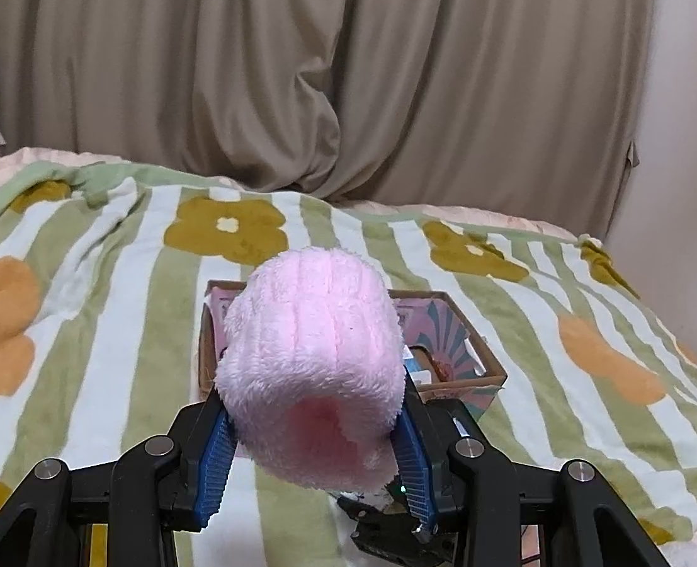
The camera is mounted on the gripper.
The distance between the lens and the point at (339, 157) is 1.013 m.
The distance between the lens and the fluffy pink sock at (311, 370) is 0.092 m.
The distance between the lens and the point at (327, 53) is 0.846 m.
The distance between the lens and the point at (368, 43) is 0.854 m.
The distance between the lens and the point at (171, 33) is 0.805 m.
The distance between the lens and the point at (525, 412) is 0.529 m.
